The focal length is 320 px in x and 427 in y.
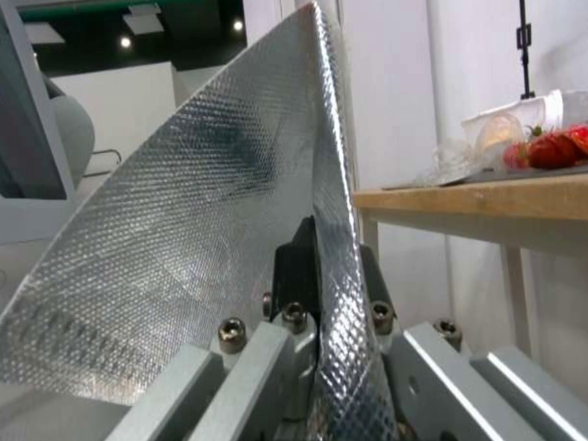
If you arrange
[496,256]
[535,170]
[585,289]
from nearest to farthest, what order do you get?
[535,170] < [585,289] < [496,256]

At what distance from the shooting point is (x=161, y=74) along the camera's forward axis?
304.2cm

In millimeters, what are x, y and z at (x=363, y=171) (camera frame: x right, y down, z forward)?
(304, -159, 1372)

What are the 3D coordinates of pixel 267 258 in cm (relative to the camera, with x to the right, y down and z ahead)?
(-1.5, 1.6, 17.4)

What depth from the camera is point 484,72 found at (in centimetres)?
111.6

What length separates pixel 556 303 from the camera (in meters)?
0.940

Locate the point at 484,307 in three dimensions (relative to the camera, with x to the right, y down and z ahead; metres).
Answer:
(0.762, 0.260, 1.250)

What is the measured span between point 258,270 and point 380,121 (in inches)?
50.92

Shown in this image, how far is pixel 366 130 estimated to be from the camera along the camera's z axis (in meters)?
1.362

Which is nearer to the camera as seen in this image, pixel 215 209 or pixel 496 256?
pixel 215 209

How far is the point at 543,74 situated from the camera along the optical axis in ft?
2.958

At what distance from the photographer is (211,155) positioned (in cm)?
15.8

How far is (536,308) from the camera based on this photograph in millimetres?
1009

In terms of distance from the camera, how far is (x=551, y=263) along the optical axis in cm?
94.6

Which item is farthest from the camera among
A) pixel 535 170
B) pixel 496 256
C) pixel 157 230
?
pixel 496 256

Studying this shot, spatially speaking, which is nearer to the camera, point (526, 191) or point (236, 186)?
point (236, 186)

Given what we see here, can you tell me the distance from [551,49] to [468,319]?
0.828 metres

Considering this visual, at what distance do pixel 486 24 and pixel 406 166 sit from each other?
0.478 m

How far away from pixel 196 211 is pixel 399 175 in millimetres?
1322

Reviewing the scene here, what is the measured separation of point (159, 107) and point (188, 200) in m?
3.228

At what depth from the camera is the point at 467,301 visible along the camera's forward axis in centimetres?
134.6

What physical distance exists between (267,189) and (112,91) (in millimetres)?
3403

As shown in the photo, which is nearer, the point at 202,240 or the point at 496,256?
the point at 202,240
